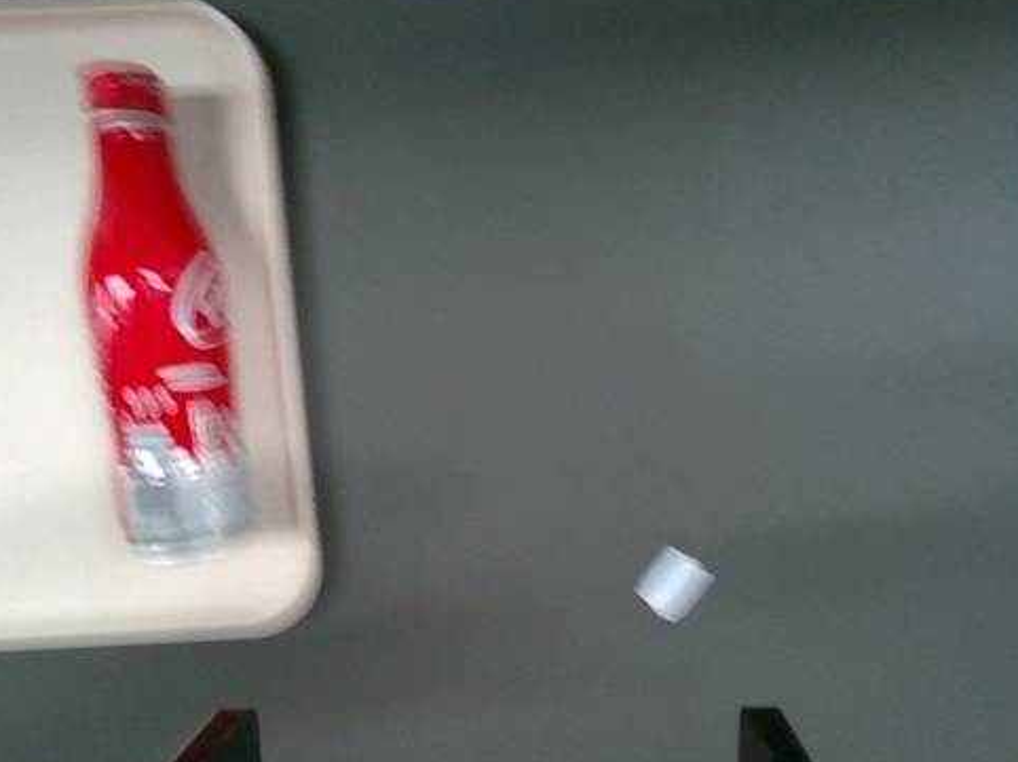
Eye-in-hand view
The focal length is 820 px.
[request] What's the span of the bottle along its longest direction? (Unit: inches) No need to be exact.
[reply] 8 in.
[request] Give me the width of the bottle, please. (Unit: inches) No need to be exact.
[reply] 2 in.
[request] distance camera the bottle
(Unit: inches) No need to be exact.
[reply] 13 in.
